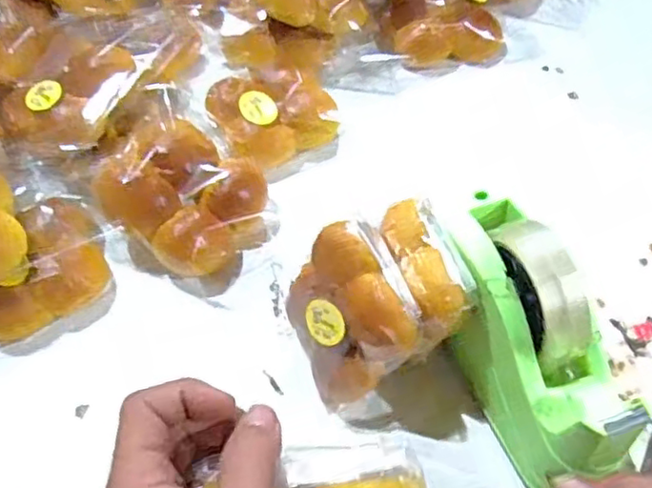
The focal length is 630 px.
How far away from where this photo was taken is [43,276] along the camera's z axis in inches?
18.30

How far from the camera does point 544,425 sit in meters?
0.38

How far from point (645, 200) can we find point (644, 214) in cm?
1.8

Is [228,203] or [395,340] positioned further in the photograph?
[228,203]

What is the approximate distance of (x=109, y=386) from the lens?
1.504 feet

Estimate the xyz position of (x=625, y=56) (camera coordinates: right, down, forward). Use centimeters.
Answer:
(30.6, -19.1, 64.6)

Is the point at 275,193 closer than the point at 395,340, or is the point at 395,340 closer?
the point at 395,340

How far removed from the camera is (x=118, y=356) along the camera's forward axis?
18.52 inches

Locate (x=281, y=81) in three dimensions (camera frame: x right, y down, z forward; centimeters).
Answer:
(-4.0, -14.7, 57.2)

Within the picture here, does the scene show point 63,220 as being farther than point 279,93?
No

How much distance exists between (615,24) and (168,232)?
524mm

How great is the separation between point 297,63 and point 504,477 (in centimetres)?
40.8

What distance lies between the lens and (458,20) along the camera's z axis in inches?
25.23

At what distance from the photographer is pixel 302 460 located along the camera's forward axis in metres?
0.43

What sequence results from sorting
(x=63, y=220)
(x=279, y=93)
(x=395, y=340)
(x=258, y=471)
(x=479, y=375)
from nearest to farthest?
(x=258, y=471) → (x=395, y=340) → (x=479, y=375) → (x=63, y=220) → (x=279, y=93)

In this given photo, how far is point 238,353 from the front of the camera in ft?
1.55

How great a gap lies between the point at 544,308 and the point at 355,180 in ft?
0.78

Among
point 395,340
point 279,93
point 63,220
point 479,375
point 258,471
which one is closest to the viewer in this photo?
point 258,471

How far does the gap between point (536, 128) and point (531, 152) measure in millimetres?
30

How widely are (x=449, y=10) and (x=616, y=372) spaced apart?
0.38 metres

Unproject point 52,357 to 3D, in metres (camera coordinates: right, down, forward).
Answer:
(-0.202, 0.084, 0.468)

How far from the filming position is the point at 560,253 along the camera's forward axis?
0.38 metres

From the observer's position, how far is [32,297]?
46.0 centimetres
